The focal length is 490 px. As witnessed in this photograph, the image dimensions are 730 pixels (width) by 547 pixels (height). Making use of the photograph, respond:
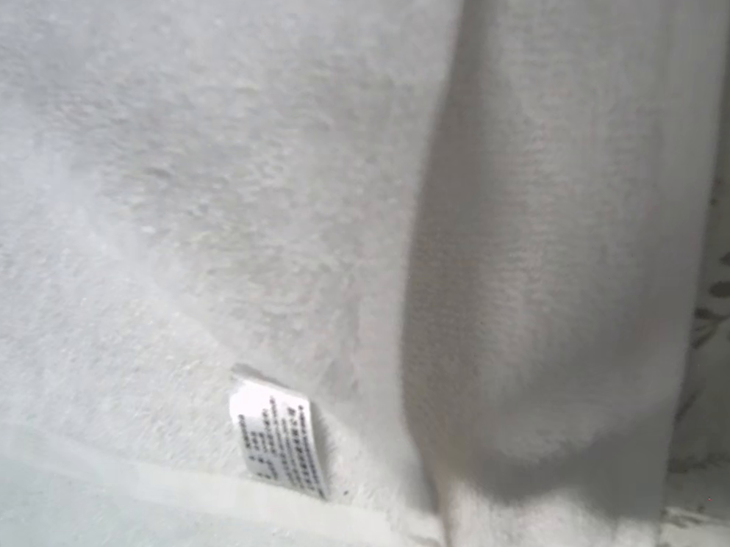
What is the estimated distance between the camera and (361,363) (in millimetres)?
117

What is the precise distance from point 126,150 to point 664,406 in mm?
128

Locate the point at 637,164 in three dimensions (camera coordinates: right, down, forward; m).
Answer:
(0.047, -0.018, 0.080)

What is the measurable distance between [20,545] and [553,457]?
21.8 cm

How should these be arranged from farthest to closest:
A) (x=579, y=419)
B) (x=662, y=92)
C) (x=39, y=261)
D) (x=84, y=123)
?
1. (x=39, y=261)
2. (x=84, y=123)
3. (x=579, y=419)
4. (x=662, y=92)

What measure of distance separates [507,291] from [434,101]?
3.7cm

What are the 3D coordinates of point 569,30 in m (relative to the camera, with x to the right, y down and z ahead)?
(0.034, -0.038, 0.080)

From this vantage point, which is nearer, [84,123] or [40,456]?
[84,123]

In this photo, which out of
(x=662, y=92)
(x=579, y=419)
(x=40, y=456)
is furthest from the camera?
(x=40, y=456)

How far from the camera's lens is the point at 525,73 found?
3.32 inches

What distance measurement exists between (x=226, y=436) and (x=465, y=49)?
112 mm

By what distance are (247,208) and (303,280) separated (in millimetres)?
19

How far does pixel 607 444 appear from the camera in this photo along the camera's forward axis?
0.10m

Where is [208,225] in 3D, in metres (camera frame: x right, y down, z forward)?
(-0.034, -0.010, 0.121)

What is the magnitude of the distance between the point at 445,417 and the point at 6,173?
0.13 metres

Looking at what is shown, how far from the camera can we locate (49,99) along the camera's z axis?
5.13 inches

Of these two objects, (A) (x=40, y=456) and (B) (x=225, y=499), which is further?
(A) (x=40, y=456)

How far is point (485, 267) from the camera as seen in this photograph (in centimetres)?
9.7

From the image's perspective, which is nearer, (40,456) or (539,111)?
(539,111)

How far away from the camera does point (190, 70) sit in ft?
0.36

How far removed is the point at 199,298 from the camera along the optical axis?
0.424 feet

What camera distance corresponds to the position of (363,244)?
106 millimetres

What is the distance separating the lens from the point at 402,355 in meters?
0.11
